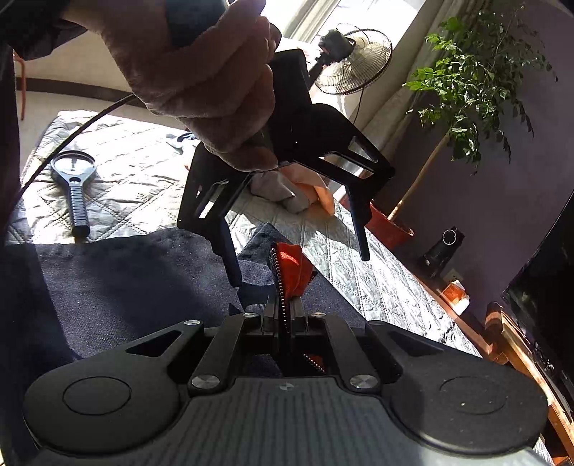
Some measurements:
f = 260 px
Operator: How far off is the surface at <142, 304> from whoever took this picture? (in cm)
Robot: 17.8 centimetres
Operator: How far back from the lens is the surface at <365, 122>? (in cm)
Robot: 114.5 centimetres
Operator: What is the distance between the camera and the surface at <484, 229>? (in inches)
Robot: 38.5 inches
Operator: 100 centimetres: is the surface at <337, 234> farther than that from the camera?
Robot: no
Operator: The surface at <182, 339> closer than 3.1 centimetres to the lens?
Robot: no
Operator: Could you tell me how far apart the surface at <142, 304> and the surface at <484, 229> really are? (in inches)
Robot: 50.9 inches
